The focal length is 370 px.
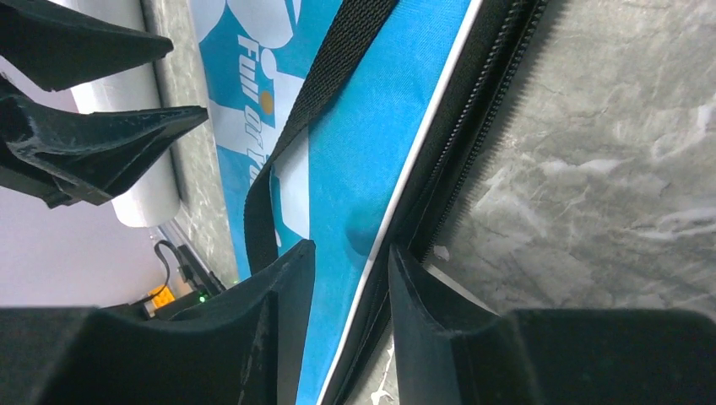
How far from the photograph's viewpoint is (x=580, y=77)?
0.088m

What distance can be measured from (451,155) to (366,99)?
0.037 metres

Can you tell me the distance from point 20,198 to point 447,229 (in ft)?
2.106

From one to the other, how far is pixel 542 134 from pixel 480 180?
25mm

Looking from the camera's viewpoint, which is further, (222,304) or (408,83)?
(408,83)

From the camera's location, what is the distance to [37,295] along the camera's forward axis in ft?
1.962

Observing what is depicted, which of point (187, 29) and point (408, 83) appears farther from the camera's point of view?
point (187, 29)

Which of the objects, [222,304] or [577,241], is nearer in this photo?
[222,304]

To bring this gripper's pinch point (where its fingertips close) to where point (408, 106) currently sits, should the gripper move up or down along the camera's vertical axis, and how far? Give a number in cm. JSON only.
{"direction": "up", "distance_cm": 4.9}

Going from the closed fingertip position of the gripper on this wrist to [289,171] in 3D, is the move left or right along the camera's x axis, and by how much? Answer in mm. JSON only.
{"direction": "left", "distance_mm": 32}

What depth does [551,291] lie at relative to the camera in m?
0.113

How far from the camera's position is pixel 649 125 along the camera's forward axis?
0.081 m

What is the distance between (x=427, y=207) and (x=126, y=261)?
726mm

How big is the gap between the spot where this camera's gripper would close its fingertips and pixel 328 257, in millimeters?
39

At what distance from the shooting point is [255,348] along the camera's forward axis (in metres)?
0.068

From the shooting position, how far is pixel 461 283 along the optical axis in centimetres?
14.1

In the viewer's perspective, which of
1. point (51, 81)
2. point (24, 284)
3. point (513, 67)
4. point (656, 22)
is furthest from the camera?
point (24, 284)

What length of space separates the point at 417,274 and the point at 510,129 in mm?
50

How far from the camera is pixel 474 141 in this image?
4.47 inches

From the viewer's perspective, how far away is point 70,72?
0.686ft

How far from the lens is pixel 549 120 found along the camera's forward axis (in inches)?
3.81

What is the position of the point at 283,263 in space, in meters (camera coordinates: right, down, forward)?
(-0.025, 0.019, 0.112)

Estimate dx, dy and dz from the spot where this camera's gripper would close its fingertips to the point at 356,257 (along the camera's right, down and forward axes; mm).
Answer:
(2, 7, 17)

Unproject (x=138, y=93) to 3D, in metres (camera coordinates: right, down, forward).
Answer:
(-0.202, -0.096, 0.325)

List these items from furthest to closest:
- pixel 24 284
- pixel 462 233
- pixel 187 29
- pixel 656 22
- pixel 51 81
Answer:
pixel 24 284, pixel 187 29, pixel 51 81, pixel 462 233, pixel 656 22

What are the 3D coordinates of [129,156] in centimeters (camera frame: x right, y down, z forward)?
(-13.5, -2.5, 20.8)

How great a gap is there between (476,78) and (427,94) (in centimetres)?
1.5
